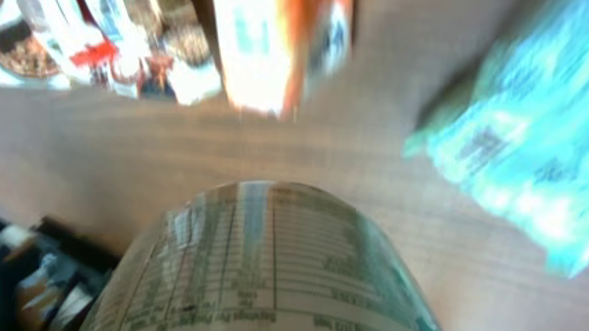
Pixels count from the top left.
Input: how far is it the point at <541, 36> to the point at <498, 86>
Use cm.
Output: Roughly 1.8 centimeters
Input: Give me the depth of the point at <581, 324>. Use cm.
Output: Roughly 19.8 centimeters
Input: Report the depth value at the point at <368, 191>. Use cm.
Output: Roughly 21.7 centimeters
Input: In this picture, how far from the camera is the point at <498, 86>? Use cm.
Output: Roughly 14.1 centimeters
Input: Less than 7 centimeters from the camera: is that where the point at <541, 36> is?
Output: No
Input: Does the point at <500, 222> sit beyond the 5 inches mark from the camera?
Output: Yes
